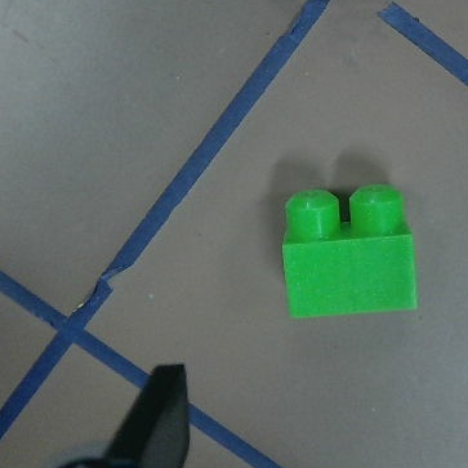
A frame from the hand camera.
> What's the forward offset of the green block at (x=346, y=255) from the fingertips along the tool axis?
10.0 cm
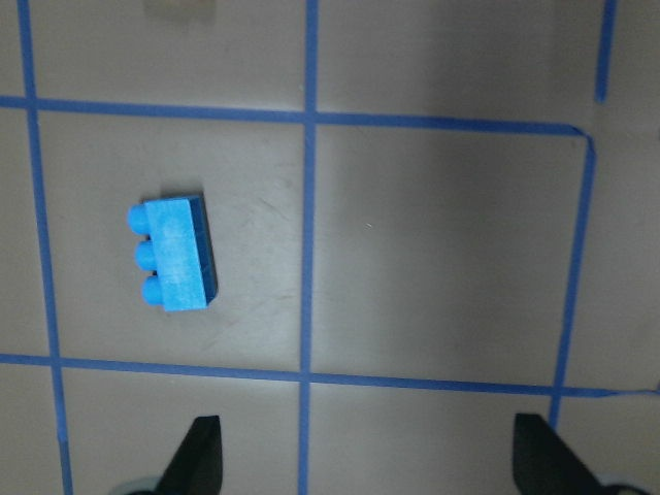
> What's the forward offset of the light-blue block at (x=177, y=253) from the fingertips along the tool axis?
24.9 cm
